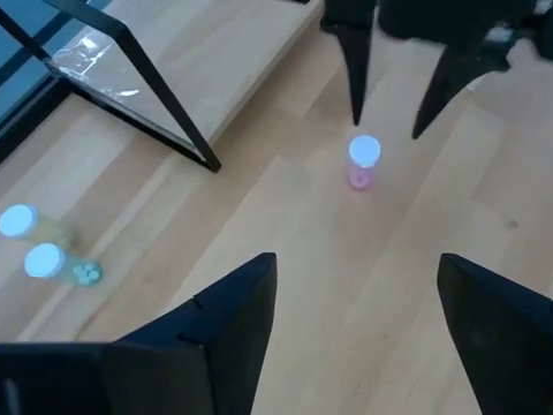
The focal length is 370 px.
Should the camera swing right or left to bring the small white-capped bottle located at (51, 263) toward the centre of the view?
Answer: Left
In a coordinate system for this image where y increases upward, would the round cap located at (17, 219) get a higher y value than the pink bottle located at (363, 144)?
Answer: No
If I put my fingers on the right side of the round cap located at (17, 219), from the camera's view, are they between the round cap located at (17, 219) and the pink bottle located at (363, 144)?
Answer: Yes
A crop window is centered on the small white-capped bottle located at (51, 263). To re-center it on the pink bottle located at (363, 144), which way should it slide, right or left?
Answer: Right
